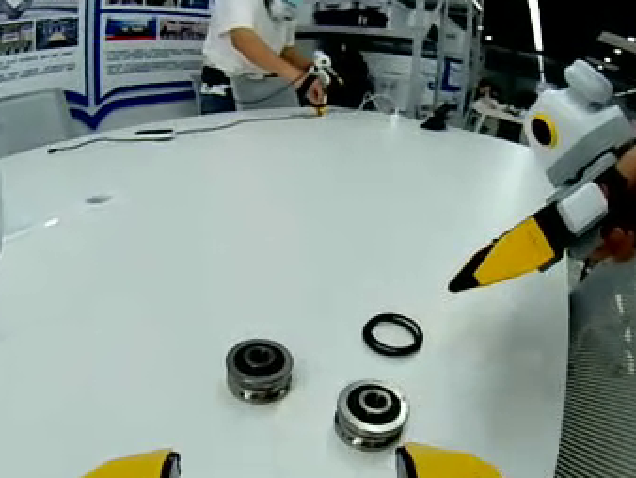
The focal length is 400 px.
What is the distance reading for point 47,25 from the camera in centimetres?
155.1

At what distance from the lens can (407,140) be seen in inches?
44.99

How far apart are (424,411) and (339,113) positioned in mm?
1473

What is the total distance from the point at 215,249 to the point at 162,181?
0.275m

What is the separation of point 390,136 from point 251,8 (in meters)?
0.818

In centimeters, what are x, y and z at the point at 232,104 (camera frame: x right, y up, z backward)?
(-35.1, 57.2, -159.4)

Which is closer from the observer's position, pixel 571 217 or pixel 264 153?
pixel 571 217

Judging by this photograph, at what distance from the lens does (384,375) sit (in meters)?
0.258

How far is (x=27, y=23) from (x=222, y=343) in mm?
2204

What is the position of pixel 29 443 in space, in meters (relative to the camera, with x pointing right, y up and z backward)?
(-0.165, -0.116, -0.163)

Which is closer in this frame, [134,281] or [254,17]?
[134,281]

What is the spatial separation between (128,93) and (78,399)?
2.457m

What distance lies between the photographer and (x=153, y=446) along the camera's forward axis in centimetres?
18.4

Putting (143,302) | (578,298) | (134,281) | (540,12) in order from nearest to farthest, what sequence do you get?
(143,302)
(134,281)
(578,298)
(540,12)

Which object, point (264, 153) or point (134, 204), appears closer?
point (134, 204)

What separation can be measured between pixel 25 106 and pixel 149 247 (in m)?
0.827

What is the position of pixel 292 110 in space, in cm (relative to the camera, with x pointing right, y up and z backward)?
(-9.7, 53.1, -158.4)

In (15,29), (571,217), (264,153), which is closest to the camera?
(571,217)

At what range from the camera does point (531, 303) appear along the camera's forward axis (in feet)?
1.176

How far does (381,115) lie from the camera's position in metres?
1.700

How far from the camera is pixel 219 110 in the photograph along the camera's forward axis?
1.612 metres

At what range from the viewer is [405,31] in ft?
7.098

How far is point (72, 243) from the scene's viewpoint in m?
0.390
